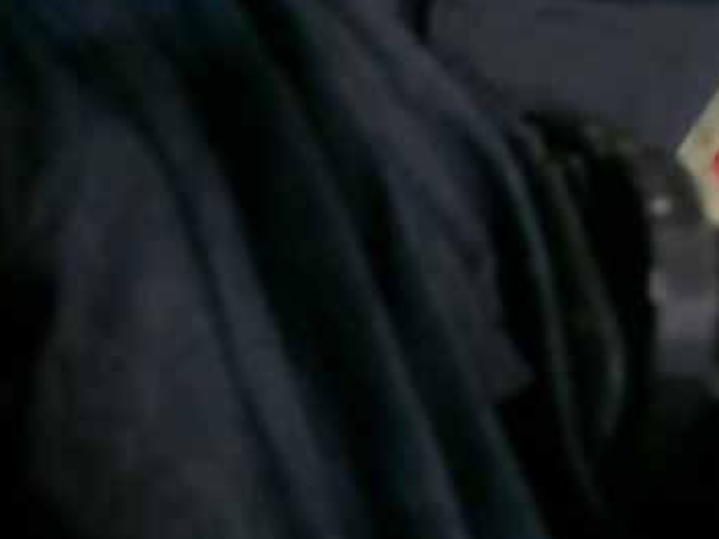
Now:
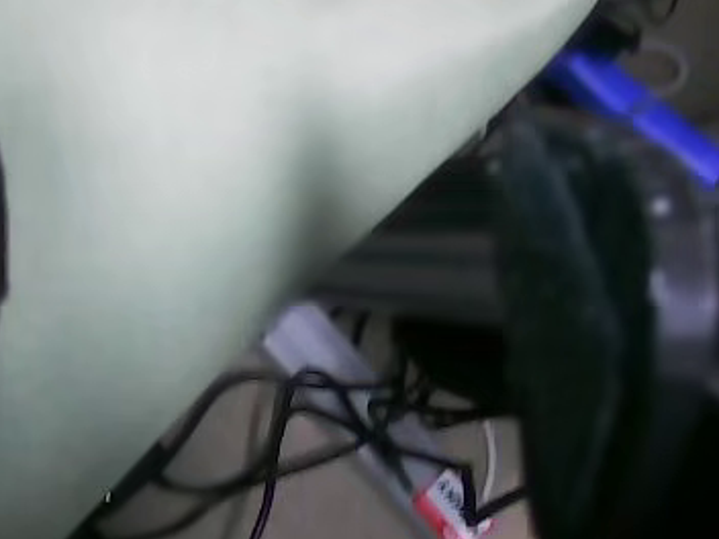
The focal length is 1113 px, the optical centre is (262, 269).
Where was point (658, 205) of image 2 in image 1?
on the gripper
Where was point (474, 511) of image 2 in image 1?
hidden
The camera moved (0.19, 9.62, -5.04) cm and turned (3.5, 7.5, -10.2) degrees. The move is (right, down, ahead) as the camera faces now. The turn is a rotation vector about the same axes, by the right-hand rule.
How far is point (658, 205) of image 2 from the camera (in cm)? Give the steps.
Match in image 1: it moves with the camera, so can't triangulate
Estimated depth ≈ 7.8 cm
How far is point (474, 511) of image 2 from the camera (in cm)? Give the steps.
Match in image 1: hidden, so can't triangulate
Estimated depth ≈ 101.6 cm
